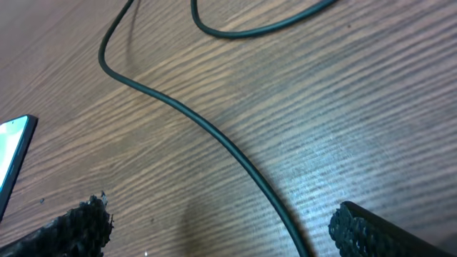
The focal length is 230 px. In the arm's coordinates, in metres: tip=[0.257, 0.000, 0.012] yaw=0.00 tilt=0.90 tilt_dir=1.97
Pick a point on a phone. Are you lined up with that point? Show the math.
Phone: at (18, 128)
Where the gripper would land if it went straight down: (249, 213)
Error right in the picture: about -0.274 m
Error up in the picture: about 0.090 m
Picture right, in the arm's axes = (cos(yaw), sin(yaw)) = (cos(0.00), sin(0.00)) = (1.000, 0.000)
Picture up, in the arm's axes = (-sin(yaw), cos(yaw)) = (0.000, 1.000)
Move = error right * picture right + error up * picture up = -0.274 * (1.000, 0.000) + 0.090 * (0.000, 1.000) = (-0.274, 0.090) m
New position = tip + move = (0.257, 0.000) + (-0.274, 0.090) = (-0.017, 0.090) m
Length of the move = sqrt((-0.274)^2 + 0.090^2) = 0.288 m
Lined up (within 0.02 m)? 0.288 >= 0.02, so no
